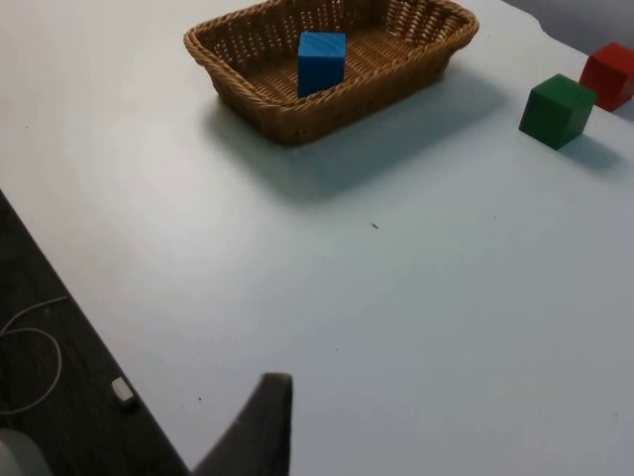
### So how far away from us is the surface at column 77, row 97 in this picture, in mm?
685 millimeters from the camera.

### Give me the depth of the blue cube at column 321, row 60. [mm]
It's roughly 636 millimeters from the lens.

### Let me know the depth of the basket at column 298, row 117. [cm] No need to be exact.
Close to 58 centimeters.

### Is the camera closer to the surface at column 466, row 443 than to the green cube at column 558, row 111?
yes

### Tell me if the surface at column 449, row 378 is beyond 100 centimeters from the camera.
no

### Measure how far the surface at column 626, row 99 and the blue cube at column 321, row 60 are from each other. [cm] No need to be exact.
They're about 36 centimeters apart.

